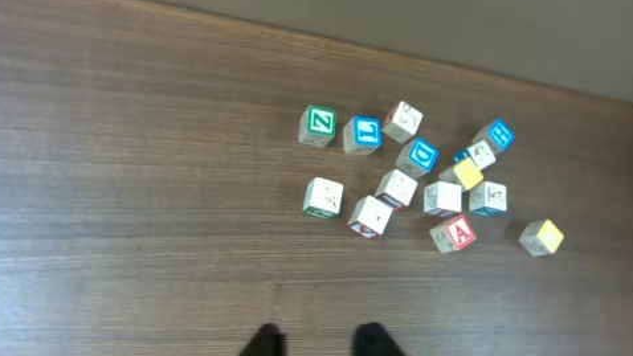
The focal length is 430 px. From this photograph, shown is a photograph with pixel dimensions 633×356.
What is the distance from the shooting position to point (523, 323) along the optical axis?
0.480 m

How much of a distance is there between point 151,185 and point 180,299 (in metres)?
0.108

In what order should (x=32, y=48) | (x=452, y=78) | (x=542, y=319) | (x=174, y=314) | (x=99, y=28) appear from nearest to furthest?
(x=174, y=314)
(x=32, y=48)
(x=99, y=28)
(x=542, y=319)
(x=452, y=78)

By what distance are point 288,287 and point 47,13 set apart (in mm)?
352

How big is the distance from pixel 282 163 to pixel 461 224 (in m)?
0.201

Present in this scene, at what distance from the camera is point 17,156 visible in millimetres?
374

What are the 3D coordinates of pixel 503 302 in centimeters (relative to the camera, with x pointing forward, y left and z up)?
(48.1, -21.4, -14.3)

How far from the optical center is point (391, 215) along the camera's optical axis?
0.469 m

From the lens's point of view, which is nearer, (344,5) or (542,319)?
(344,5)

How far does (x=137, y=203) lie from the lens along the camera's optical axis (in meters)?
0.393

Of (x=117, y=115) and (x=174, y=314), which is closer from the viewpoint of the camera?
(x=174, y=314)

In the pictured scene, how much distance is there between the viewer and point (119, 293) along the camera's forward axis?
366 millimetres

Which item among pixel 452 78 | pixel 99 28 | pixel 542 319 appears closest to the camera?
pixel 99 28

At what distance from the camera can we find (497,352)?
459 millimetres

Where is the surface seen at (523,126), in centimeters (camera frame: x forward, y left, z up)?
(57.2, -27.8, 6.9)

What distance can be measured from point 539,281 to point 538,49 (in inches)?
11.09

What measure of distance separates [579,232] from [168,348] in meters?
0.510

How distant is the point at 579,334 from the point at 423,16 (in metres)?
0.417

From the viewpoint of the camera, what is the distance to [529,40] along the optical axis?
505mm

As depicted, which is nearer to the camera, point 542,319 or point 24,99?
point 24,99

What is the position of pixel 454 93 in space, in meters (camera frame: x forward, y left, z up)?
(0.550, -0.177, 0.108)

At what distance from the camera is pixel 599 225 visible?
0.563m

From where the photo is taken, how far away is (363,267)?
441 mm
